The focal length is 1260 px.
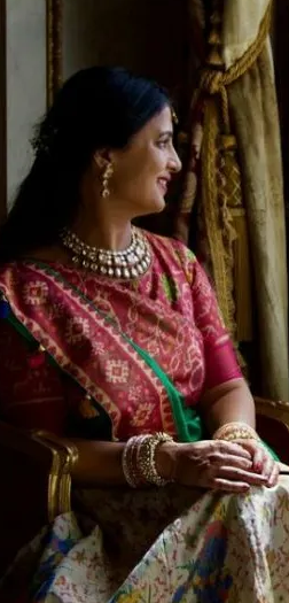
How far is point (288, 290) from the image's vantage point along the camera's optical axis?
2.94m

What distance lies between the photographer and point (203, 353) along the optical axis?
2.37 metres

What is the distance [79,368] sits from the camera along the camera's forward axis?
2.17m

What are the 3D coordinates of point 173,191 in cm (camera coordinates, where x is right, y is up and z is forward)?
(7, 25, 291)

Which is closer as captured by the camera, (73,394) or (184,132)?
(73,394)

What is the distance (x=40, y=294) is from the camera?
220 cm

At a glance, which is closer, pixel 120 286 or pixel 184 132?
pixel 120 286

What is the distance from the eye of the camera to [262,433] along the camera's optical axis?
2469 millimetres

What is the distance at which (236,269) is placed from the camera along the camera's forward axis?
9.21 ft

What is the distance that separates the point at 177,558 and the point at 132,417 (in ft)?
1.12

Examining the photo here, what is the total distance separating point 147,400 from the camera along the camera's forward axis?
2.18 meters

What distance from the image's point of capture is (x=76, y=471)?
6.91ft

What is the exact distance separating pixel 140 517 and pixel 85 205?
574 mm

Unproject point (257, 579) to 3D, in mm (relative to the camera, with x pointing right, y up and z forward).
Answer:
(164, -403, 1826)

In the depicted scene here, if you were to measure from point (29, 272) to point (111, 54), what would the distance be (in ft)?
3.24

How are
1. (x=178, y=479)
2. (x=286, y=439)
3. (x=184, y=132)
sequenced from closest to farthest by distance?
(x=178, y=479) < (x=286, y=439) < (x=184, y=132)

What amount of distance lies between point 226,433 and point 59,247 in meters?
0.46

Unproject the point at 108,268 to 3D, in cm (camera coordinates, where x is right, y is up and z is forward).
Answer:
(-6, 6, 227)

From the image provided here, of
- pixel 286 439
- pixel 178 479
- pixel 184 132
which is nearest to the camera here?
pixel 178 479

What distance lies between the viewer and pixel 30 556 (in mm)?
2039

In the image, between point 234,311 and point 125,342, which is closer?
point 125,342

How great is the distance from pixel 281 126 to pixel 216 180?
26cm

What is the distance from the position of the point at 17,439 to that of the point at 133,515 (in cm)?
24
